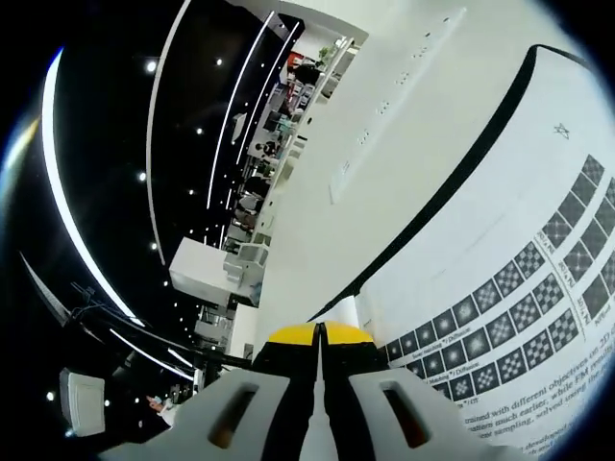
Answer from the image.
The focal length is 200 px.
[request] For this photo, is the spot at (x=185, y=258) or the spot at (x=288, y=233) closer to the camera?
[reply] The spot at (x=288, y=233)
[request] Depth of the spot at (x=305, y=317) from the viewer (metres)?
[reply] 0.198 m
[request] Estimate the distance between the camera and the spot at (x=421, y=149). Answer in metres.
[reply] 0.106 m
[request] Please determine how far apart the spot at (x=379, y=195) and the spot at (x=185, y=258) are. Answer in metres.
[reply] 4.807 m
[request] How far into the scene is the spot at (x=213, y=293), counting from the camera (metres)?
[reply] 3.875 m
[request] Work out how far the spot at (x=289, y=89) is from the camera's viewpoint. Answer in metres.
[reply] 3.845 m
